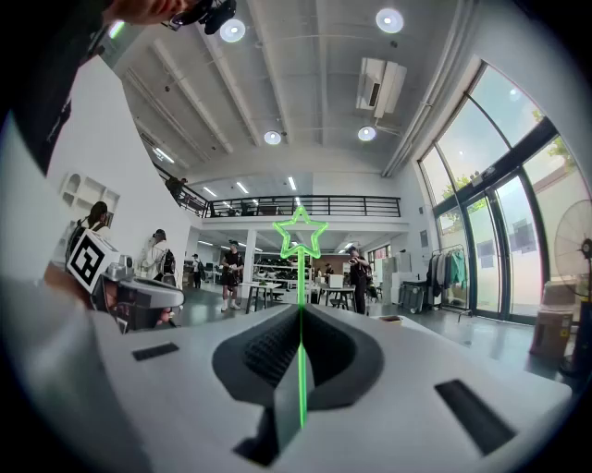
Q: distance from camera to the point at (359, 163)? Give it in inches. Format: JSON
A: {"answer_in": 212.0}
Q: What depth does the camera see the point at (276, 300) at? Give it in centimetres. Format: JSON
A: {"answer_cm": 507.7}
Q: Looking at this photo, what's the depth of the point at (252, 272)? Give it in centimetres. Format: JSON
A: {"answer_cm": 471.2}
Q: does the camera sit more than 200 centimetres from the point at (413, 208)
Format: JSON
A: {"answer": true}
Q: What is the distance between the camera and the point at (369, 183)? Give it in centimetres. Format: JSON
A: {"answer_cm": 527.1}
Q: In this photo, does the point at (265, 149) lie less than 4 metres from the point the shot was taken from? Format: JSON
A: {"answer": false}
